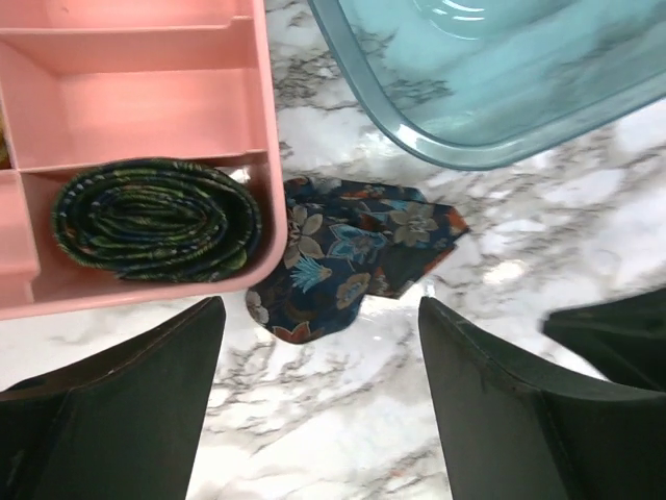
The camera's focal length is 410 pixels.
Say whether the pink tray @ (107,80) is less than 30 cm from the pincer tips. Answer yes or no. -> Yes.
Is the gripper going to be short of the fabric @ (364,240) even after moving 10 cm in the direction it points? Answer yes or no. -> No.
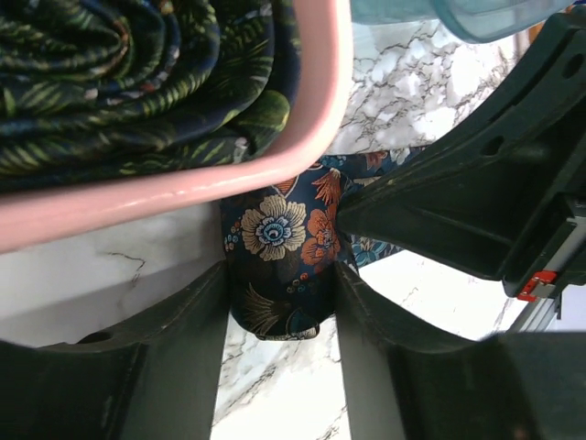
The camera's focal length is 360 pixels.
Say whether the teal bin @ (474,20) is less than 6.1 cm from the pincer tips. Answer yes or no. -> No.
